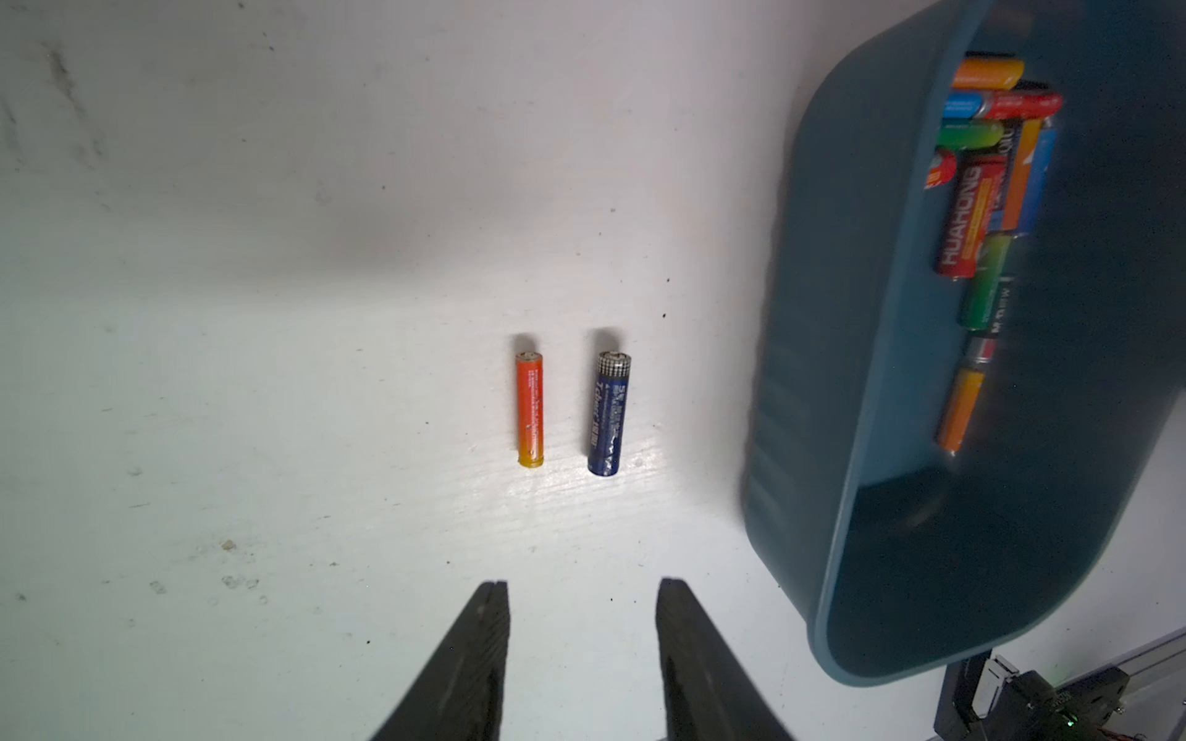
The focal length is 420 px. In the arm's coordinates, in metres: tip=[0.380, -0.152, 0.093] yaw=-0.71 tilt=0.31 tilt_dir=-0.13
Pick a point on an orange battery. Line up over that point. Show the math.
Orange battery: pixel (530, 409)
Spot straight below the gripper: (539, 447)
Error right in the image: about -0.002 m
Error up in the image: about 0.015 m
Image right, in the arm's axes = (cos(yaw), sin(yaw)) = (cos(-0.71), sin(-0.71)) = (0.758, -0.652)
Image up, in the arm's axes = (-sin(yaw), cos(yaw)) = (0.652, 0.758)
Move = error right * image right + error up * image up = -0.002 * (0.758, -0.652) + 0.015 * (0.652, 0.758) = (0.008, 0.013) m
Goal = tip + move = (0.380, -0.152) + (0.008, 0.013) = (0.388, -0.139) m
Length of the move = sqrt(0.008^2 + 0.013^2) = 0.015 m
Already lined up (within 0.02 m)? 0.015 < 0.02, so yes
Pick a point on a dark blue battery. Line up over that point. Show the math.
Dark blue battery: pixel (608, 415)
Spot straight below the gripper: (539, 447)
Error right in the image: about 0.028 m
Error up in the image: about 0.011 m
Image right, in the arm's axes = (cos(yaw), sin(yaw)) = (cos(-0.71), sin(-0.71)) = (0.758, -0.652)
Image up, in the arm's axes = (-sin(yaw), cos(yaw)) = (0.652, 0.758)
Move = error right * image right + error up * image up = 0.028 * (0.758, -0.652) + 0.011 * (0.652, 0.758) = (0.028, -0.010) m
Goal = tip + move = (0.380, -0.152) + (0.028, -0.010) = (0.408, -0.162) m
Length of the move = sqrt(0.028^2 + (-0.010)^2) = 0.030 m
Already lined up (within 0.02 m)? 0.030 >= 0.02, so no
